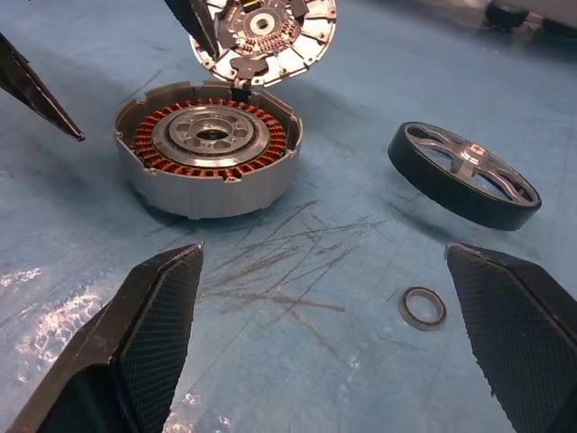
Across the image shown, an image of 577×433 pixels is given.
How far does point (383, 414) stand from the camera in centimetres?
13.0

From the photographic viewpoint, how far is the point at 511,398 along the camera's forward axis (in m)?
0.07

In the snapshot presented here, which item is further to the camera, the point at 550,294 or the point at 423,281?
the point at 423,281

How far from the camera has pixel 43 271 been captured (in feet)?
0.50

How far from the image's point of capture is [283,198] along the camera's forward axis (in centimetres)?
20.1

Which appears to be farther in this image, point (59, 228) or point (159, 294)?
point (59, 228)

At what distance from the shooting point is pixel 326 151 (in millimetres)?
236

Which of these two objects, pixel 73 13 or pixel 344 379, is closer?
pixel 344 379

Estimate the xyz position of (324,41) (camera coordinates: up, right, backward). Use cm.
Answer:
(10.8, 2.3, -21.6)

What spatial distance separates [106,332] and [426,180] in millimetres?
160

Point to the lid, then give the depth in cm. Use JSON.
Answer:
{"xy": [266, 37], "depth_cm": 22.6}

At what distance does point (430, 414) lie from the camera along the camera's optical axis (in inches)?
5.21

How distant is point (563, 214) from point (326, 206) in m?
0.15

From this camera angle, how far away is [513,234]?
0.20 meters

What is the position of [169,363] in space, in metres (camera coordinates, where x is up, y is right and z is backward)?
(-0.031, -0.025, -0.076)

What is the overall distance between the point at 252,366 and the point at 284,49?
7.31 inches

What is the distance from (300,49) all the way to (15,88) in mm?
151

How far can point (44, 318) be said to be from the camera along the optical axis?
0.14 metres

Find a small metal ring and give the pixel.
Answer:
(423, 308)
